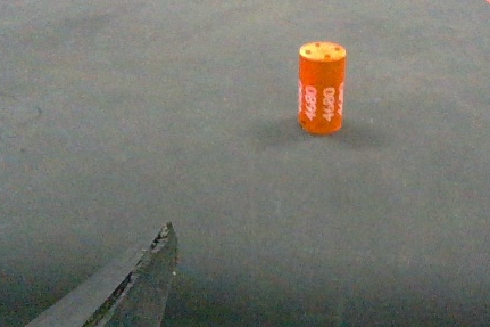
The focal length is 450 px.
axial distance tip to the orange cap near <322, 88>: 13 in
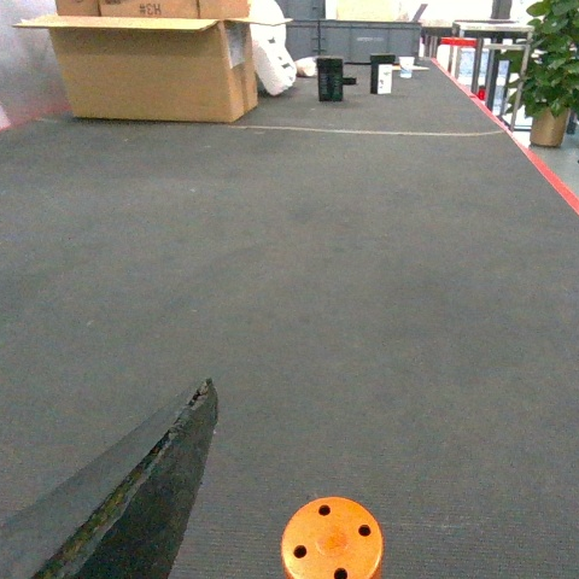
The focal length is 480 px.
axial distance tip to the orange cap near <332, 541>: 2 in
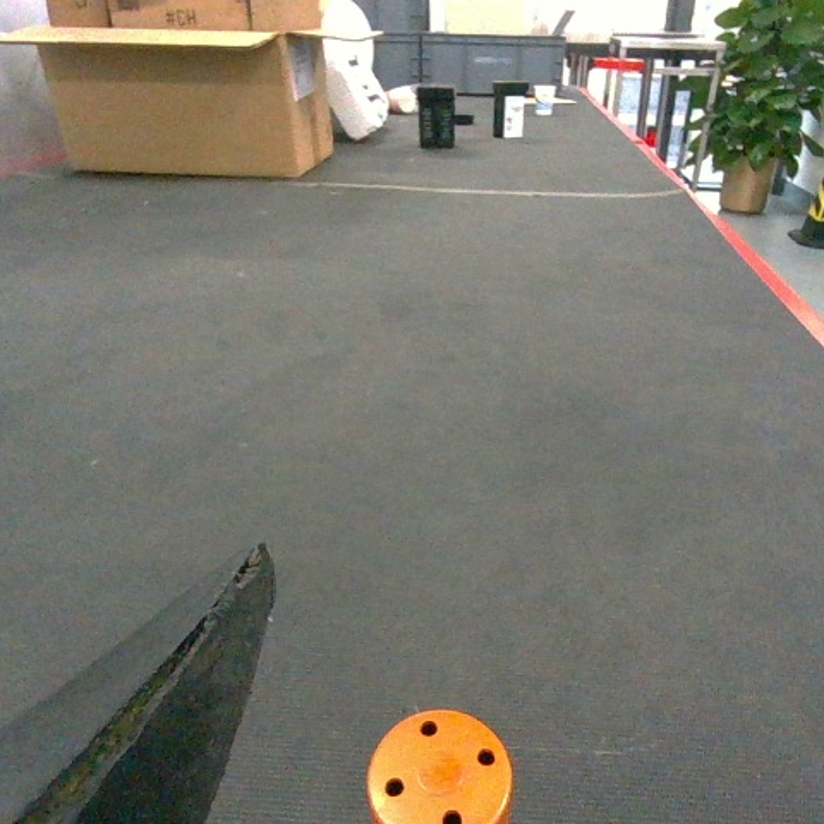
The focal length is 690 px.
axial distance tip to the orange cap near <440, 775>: 2 in
